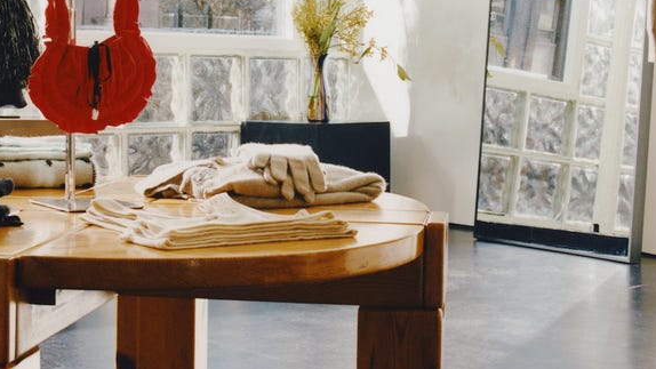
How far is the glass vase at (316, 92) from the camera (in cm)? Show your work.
Edge pixels: (318, 54), (318, 123)
True size ≈ 34.6 cm
Size in the image = 123 - 54 = 69 px
Focal length ≈ 1160 px
Depth = focal length * true size / size in the image = 1160 * 34.6 / 69 = 581.7 cm
